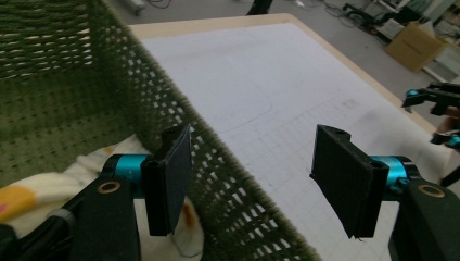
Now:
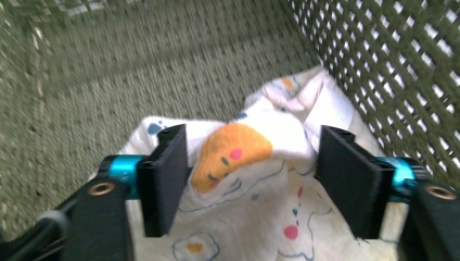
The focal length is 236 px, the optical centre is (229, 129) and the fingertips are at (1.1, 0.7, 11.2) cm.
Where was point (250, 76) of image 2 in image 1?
[76, 149]
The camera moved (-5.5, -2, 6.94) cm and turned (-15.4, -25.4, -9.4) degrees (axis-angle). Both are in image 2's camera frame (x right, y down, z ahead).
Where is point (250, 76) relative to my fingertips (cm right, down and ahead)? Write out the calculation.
Same point in image 1: (76, 149)
Lens distortion: small
Corrected for the turn = (76, 149) rotated by (15.4, 25.4, 9.4) degrees = (200, 72)
Shift in x = 200 - 250 = -50 px
Pixels from centre = 200 - 229 = -29 px
Depth = (focal length · move right - pixels from centre · move ahead) / shift = (236 · (-5.5) - (-29) · 6.94) / (-50) = (-1298 - (-201.26)) / (-50) = -1096.74 / (-50) = 21.9 cm
Right of the camera = (x - centre x) · depth / focal length = (250 - 229) · 21.9 / 236 = 1.9 cm
Down from the camera = (y - centre y) · depth / focal length = (76 - 129) · 21.9 / 236 = -4.9 cm
From the fingertips = (right, down, depth) - fingertips = (1.9, -4.9, 21.9) - (1.1, 0.7, 11.2) = (0.8, -5.6, 10.7) cm
Between the fingers? no
